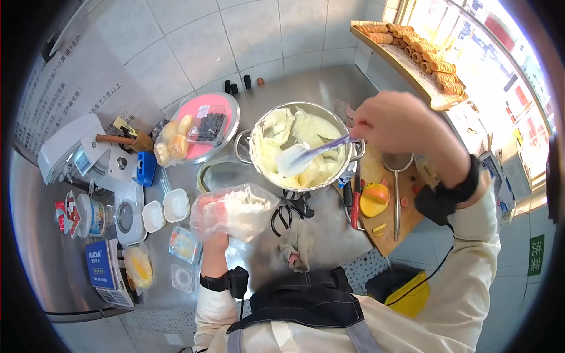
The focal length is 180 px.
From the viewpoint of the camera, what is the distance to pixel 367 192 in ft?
1.705

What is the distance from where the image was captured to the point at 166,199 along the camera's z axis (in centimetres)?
54.5

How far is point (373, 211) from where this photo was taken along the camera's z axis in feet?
1.689

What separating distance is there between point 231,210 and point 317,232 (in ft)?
1.159

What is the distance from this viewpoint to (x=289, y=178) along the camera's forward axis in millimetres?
495

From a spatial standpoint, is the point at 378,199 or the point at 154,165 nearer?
the point at 378,199

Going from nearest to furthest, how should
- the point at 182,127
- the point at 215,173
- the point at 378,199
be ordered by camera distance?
the point at 182,127
the point at 378,199
the point at 215,173

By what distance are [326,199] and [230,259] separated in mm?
371

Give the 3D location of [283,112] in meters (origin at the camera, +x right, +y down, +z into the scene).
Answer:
(-0.007, -0.172, 0.451)

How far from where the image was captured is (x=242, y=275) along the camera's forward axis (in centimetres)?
29.5

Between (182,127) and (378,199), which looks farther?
(378,199)

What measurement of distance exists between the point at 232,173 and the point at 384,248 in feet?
1.907

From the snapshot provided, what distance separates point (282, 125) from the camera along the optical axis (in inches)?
19.88

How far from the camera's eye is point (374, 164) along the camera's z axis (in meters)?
0.578

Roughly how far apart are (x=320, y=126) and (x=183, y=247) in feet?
1.913

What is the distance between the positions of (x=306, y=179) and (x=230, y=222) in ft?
0.963

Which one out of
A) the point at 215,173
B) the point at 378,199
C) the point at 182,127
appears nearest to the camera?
the point at 182,127

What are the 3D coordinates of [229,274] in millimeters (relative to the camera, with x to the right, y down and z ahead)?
(-106, 184, 297)

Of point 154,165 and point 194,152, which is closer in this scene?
point 194,152

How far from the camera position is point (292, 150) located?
0.331 m

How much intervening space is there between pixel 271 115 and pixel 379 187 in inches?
15.38

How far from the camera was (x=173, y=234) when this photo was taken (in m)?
0.518

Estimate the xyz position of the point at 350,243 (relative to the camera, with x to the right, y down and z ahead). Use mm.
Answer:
(207, 209, 527)
